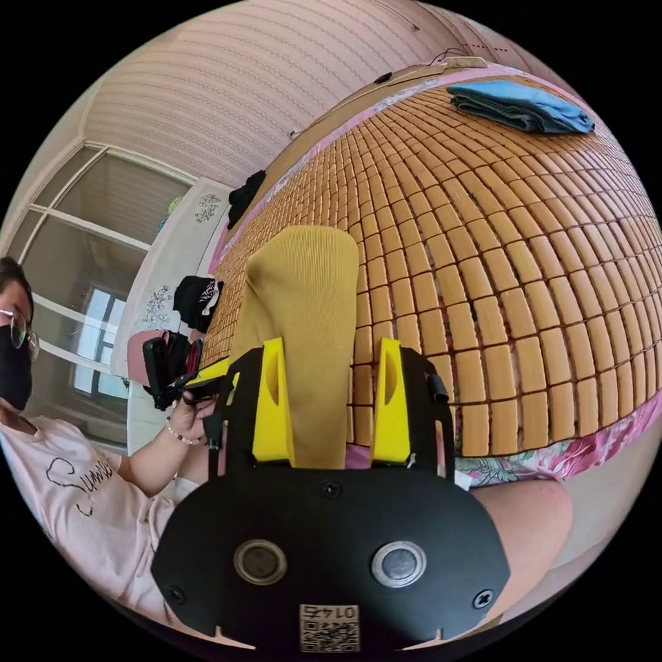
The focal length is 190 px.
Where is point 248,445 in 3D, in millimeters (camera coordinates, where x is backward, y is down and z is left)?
(-60, 39, 31)

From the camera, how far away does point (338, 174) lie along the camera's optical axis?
36.0cm

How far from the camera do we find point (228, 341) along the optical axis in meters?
0.514

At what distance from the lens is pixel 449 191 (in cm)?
16.9

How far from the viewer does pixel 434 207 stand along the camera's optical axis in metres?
0.181

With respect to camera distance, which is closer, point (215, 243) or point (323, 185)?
point (323, 185)

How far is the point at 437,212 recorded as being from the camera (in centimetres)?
17.8

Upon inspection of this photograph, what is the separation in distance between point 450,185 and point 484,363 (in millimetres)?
215

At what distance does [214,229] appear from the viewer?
1371 mm

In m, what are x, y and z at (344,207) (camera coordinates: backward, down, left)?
(-0.300, -0.232, -0.020)

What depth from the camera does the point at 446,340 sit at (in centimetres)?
14.9

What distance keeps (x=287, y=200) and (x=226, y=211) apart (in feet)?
4.804

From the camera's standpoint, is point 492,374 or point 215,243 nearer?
point 492,374

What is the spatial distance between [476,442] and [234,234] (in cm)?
149.8

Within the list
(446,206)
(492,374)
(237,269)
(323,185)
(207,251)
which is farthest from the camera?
(207,251)

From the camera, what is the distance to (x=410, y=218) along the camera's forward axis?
203 mm

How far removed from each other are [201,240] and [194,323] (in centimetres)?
105.0

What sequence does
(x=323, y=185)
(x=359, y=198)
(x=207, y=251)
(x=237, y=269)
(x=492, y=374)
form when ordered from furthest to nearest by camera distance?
1. (x=207, y=251)
2. (x=237, y=269)
3. (x=323, y=185)
4. (x=359, y=198)
5. (x=492, y=374)

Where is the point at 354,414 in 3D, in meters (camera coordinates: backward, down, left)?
(-0.192, 0.079, -0.023)

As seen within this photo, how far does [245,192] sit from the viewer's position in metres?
1.230

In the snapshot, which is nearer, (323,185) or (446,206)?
(446,206)

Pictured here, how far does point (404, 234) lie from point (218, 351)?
2.012ft

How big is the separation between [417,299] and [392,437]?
148mm
